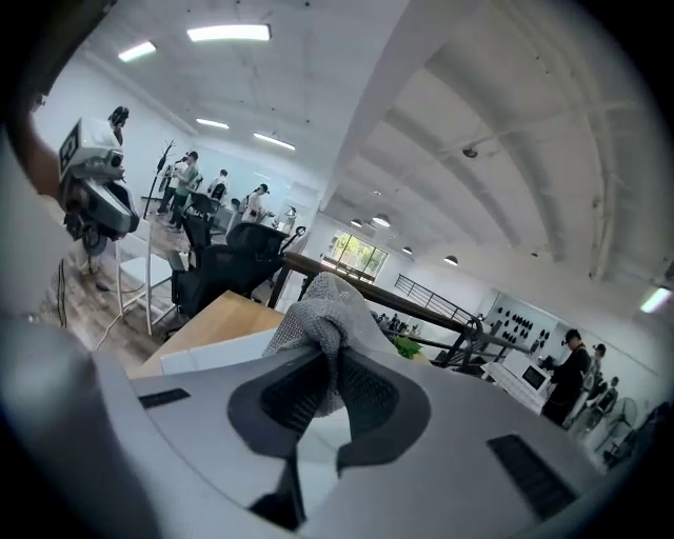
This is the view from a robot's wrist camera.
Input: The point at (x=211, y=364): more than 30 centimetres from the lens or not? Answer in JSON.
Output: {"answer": false}
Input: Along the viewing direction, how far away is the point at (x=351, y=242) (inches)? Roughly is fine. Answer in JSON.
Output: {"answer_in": 277}
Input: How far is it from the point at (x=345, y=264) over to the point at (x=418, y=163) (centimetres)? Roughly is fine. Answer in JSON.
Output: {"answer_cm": 501}
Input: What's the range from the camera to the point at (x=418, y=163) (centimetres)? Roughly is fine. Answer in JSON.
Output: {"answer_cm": 315}
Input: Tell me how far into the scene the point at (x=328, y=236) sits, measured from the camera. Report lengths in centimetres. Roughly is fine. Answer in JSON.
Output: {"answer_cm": 686}
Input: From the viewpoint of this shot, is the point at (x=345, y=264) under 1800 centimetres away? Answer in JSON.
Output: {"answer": true}
